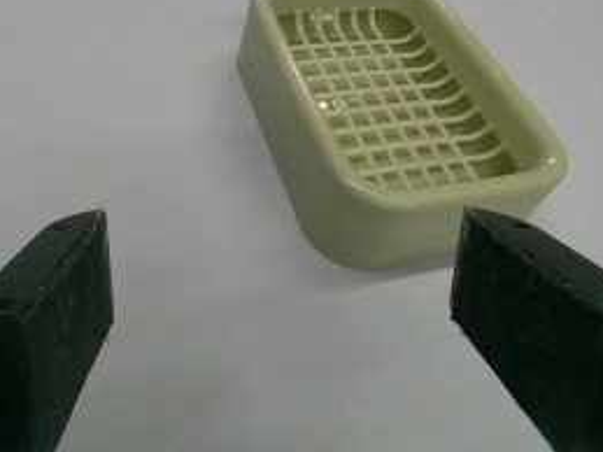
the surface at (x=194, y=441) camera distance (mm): 130
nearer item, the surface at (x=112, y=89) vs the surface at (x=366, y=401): surface at (x=366, y=401)
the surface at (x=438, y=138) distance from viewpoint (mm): 190
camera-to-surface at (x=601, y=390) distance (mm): 75
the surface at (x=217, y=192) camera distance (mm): 177
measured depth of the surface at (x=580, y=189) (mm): 220
